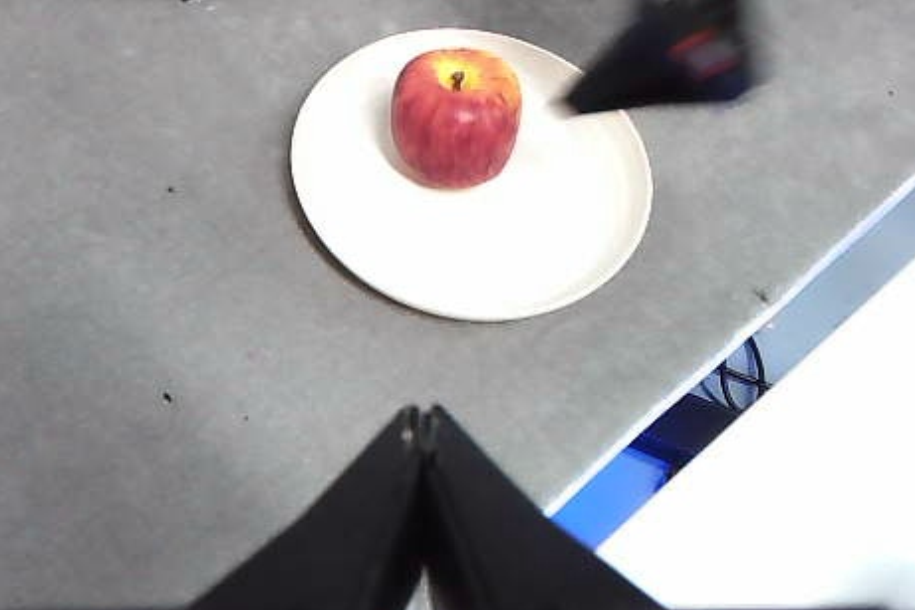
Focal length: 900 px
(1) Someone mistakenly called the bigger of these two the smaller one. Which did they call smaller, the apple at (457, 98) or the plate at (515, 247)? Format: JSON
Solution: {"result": "the plate"}
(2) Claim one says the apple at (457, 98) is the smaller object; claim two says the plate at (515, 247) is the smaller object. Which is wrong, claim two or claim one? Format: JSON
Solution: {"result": "claim two"}
